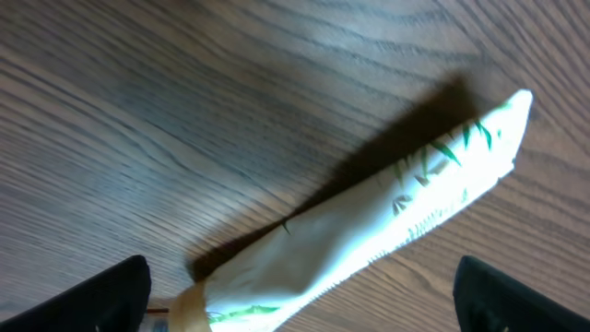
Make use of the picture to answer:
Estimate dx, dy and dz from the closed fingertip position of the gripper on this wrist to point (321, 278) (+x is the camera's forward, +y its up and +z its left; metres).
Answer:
(0.047, -0.019, -0.013)

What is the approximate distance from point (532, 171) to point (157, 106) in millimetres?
221

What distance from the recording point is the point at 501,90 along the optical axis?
0.517 feet

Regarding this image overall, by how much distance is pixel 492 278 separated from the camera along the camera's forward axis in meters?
0.07

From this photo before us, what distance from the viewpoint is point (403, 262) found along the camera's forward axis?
0.21 meters

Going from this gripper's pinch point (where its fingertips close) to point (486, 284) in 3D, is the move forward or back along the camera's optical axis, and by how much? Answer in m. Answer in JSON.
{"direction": "back", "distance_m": 0.021}

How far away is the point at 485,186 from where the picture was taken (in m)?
0.16

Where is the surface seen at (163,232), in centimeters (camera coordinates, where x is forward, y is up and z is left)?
(18.0, -4.0, 8.0)

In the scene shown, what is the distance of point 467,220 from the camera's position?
0.20 m

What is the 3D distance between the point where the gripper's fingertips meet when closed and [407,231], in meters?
0.07

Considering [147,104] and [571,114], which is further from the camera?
[571,114]

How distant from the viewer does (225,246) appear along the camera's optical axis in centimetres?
18.9

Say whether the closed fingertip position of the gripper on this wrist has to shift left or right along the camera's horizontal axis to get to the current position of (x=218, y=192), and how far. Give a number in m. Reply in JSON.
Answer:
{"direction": "left", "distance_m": 0.043}

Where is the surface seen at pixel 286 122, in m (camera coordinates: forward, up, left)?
(0.154, 0.023, 0.005)

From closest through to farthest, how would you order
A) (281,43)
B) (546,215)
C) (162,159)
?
(281,43) < (162,159) < (546,215)

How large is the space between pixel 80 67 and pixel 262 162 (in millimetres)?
94

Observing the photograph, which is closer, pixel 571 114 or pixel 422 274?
pixel 571 114

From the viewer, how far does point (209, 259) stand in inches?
7.59

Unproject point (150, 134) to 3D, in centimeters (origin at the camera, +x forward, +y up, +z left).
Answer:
(15.0, 1.6, 7.4)

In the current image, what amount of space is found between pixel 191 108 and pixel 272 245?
86mm

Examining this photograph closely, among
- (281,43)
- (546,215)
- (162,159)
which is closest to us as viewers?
(281,43)

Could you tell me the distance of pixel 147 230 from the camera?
0.582 ft

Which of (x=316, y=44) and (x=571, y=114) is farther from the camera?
(x=571, y=114)

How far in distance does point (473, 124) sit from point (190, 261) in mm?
176

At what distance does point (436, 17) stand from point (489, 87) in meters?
0.05

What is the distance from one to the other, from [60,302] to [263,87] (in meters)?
0.11

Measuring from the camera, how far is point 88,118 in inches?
5.66
